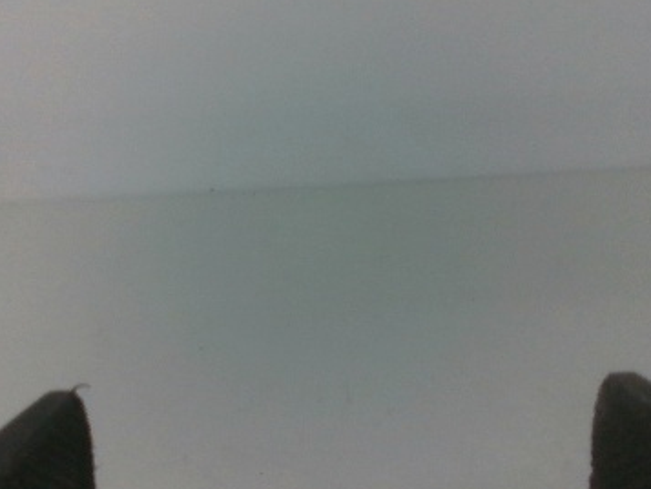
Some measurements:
**Question:** How do pixel (345, 318) and pixel (296, 471) compare, which is closer to the camera?
**Answer:** Pixel (296, 471).

**Question:** For this image, determine the depth of pixel (314, 402). (in cm)
**Answer:** About 41.3 centimeters.

**Question:** For the log: distance between pixel (345, 318) and pixel (225, 364), in cm?
**Answer:** About 7.6 centimeters.

**Question:** From where this photo was taken, how far away is pixel (170, 327), in cm?
**Answer:** About 47.5 centimeters.

**Question:** what is distance of pixel (471, 247) to the camera
(in cm)
**Answer:** About 54.7 centimeters.

**Question:** Looking at this photo, what's the depth of pixel (225, 364), in cm?
**Answer:** About 44.3 centimeters.

**Question:** the camera and pixel (498, 156) less than 100 centimeters apart? Reply YES or NO.
**Answer:** YES.

